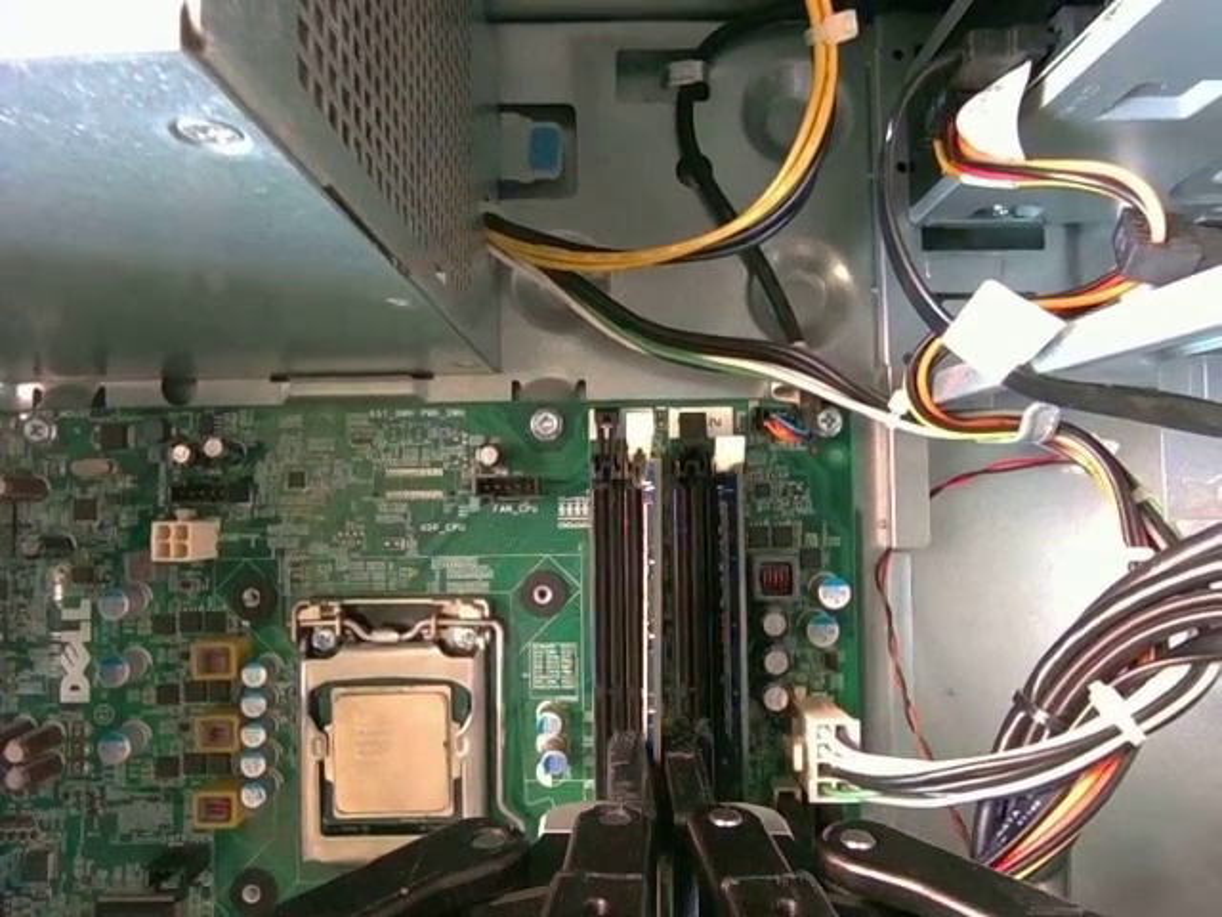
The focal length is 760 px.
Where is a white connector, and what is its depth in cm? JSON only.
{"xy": [821, 721], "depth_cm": 17.1}
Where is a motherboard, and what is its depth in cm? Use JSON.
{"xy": [312, 635], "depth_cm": 19.1}
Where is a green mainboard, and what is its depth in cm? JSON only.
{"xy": [363, 507], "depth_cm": 19.6}
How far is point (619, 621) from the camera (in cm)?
18.2
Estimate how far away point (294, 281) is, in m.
0.117
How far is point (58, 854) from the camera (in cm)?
19.2
